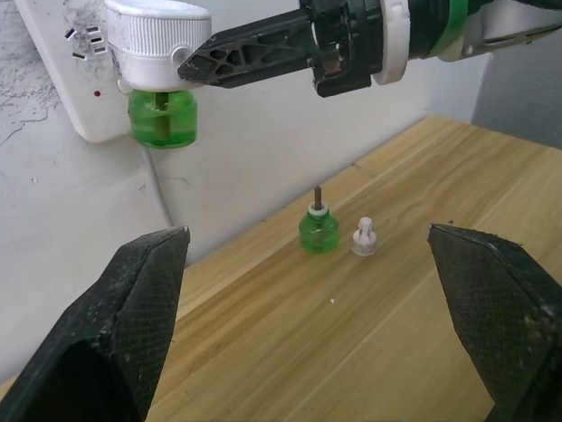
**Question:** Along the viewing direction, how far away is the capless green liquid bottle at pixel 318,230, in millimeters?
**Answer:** It's 384 millimeters away.

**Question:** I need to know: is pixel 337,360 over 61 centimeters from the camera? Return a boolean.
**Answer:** False

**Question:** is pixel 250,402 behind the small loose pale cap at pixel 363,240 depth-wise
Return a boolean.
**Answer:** False

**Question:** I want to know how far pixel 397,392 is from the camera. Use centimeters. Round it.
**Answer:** Estimated at 27 centimeters.

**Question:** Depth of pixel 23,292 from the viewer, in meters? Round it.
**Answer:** Roughly 0.33 meters.

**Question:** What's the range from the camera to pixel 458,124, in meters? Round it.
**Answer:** It's 0.60 meters away.

